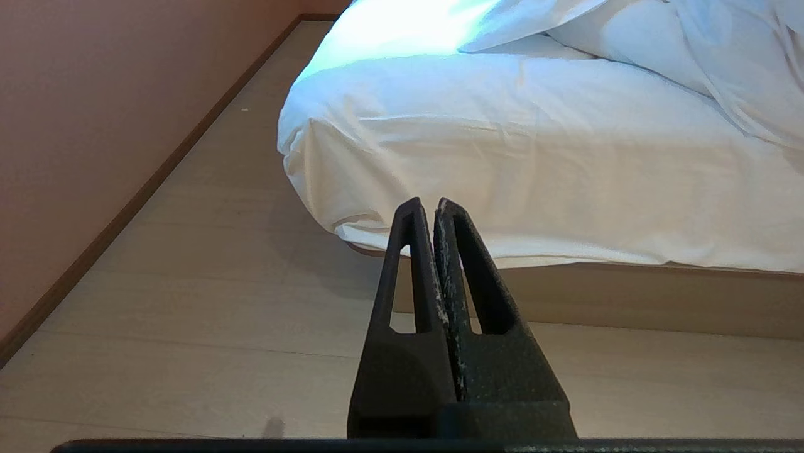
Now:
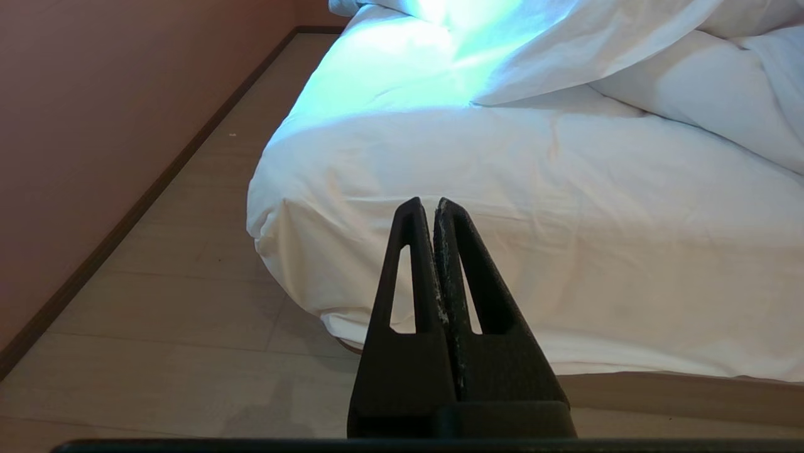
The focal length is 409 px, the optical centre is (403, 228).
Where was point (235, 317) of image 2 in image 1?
[255, 257]
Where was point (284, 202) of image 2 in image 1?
[310, 121]
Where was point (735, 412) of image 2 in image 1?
[681, 321]
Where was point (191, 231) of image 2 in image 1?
[211, 190]
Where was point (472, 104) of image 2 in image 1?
[458, 52]
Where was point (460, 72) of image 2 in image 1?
[448, 29]
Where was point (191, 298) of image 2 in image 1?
[215, 243]
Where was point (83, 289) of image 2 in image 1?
[118, 237]
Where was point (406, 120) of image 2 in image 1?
[405, 62]
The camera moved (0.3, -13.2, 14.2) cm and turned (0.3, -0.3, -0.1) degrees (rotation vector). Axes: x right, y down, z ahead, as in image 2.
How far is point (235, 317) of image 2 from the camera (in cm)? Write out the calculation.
In image 1: (255, 257)
Lens distortion: small
Corrected for the turn = (255, 257) rotated by (-0.3, 0.3, 0.1) degrees = (257, 259)
Parallax in y = 259 - 317 = -58 px
Pixels from centre = 259 - 228 = 31 px
Depth = (focal length * move down - pixels from centre * move ahead) / parallax = (409 * (-13.2) - 31 * 14.2) / (-58) = (-5398.8 - 440.2) / (-58) = -5839 / (-58) = 100.7 cm
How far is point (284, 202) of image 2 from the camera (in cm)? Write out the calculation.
In image 1: (310, 121)
Lens distortion: small
Corrected for the turn = (310, 121) rotated by (-0.3, 0.3, 0.1) degrees = (313, 123)
Parallax in y = 123 - 202 = -79 px
Pixels from centre = 123 - 228 = -105 px
Depth = (focal length * move down - pixels from centre * move ahead) / parallax = (409 * (-13.2) - (-105) * 14.2) / (-79) = (-5398.8 - (-1491)) / (-79) = -3907.8 / (-79) = 49.5 cm
